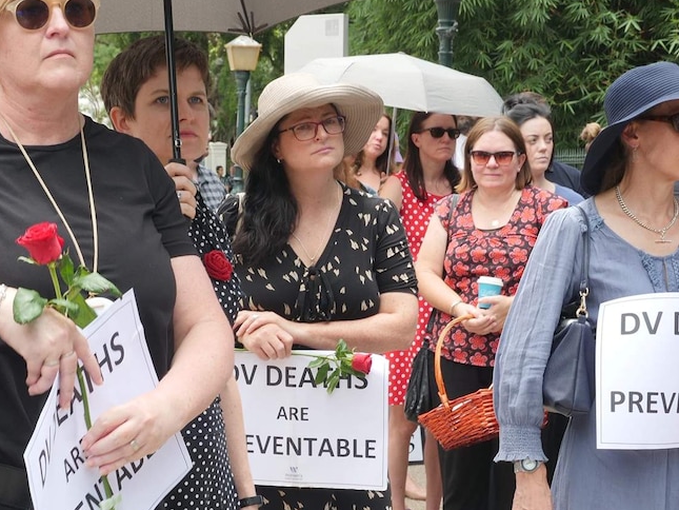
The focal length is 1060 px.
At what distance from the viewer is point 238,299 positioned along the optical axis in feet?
10.3

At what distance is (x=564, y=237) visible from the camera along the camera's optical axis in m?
3.17

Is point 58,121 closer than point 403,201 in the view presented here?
Yes

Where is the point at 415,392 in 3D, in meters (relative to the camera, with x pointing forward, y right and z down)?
(5.19, 0.37, 0.67)

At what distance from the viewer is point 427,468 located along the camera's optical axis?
6.27m

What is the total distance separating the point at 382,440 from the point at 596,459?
945 millimetres

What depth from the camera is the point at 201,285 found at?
2450mm

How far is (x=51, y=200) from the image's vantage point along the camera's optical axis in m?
2.15

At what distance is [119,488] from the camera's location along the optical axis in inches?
84.6

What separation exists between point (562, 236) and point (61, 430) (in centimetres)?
175

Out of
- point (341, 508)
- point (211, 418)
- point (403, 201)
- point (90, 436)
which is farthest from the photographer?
point (403, 201)

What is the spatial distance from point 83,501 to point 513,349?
157 cm

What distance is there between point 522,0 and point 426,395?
12147 mm

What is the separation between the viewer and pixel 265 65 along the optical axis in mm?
30940

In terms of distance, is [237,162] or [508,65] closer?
[237,162]

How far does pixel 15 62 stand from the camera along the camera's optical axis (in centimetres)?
218

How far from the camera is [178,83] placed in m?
3.48

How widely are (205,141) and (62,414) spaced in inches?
74.6

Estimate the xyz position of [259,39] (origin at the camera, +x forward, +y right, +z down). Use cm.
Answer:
(2789, -211, -567)

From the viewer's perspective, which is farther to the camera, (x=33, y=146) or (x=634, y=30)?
(x=634, y=30)

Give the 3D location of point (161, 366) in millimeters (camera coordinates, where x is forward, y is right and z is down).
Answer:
(2353, -395, 247)

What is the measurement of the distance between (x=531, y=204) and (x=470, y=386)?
0.96 meters

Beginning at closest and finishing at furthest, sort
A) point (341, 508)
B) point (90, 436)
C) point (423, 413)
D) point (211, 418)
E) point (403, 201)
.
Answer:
point (90, 436) < point (211, 418) < point (341, 508) < point (423, 413) < point (403, 201)
